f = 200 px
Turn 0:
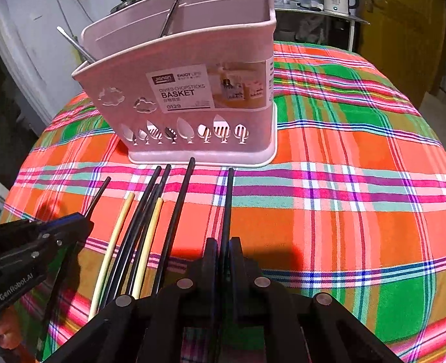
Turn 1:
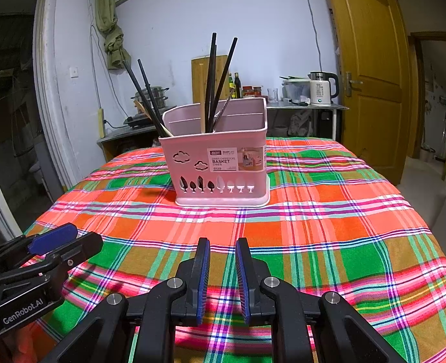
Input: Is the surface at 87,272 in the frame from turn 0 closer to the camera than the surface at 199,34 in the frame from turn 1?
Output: Yes.
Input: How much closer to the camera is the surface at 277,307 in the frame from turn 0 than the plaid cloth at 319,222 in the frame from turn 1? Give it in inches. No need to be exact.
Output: 6
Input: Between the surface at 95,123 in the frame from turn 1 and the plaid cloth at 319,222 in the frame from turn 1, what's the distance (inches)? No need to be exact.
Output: 62
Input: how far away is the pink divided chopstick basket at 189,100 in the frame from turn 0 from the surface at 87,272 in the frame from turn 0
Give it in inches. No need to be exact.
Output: 6
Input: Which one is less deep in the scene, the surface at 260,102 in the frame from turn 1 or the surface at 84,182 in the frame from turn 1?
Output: surface at 260,102 in the frame from turn 1
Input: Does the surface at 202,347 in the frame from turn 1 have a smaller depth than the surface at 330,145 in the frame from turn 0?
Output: Yes.
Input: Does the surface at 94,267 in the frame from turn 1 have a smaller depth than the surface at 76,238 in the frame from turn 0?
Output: No.
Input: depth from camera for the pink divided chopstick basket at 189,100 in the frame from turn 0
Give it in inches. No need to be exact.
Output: 5
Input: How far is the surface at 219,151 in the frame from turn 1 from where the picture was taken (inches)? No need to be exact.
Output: 10
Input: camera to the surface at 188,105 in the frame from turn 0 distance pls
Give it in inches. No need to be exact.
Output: 5
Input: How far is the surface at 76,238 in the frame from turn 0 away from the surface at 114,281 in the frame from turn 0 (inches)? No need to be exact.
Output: 2
